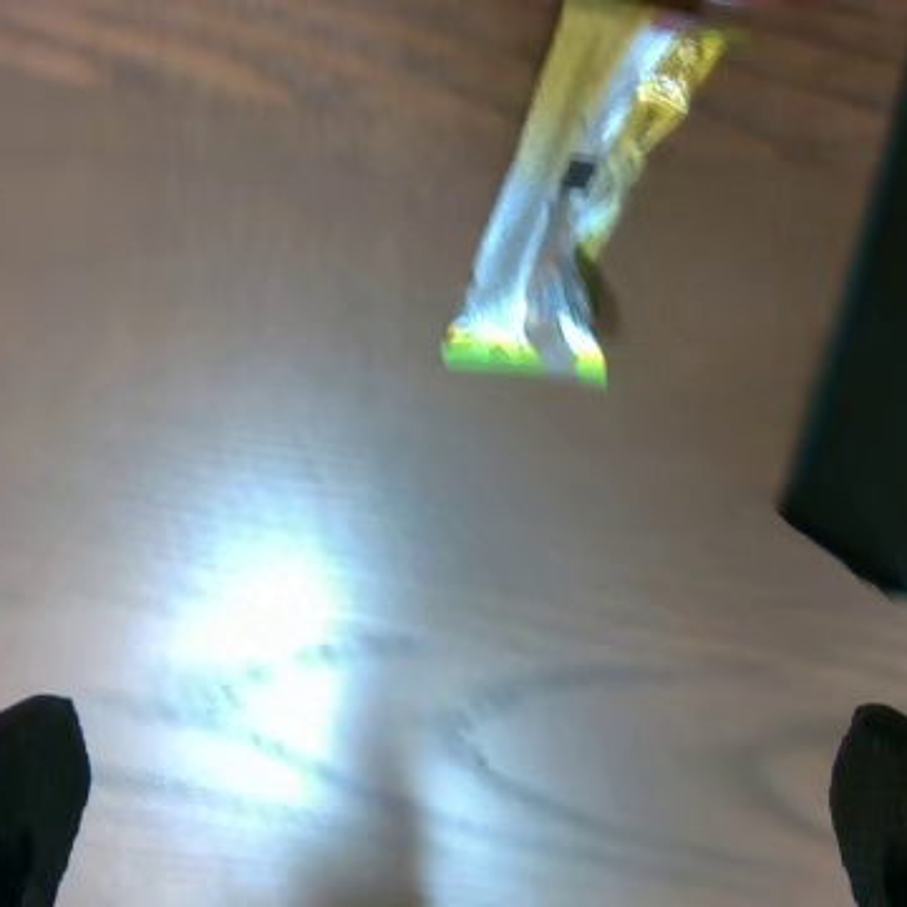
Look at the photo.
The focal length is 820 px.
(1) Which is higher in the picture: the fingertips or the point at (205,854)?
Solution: The fingertips
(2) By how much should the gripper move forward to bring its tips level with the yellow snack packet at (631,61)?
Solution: 186 mm
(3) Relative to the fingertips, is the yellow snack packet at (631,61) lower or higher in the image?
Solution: Higher
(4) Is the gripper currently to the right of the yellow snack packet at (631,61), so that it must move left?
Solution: No
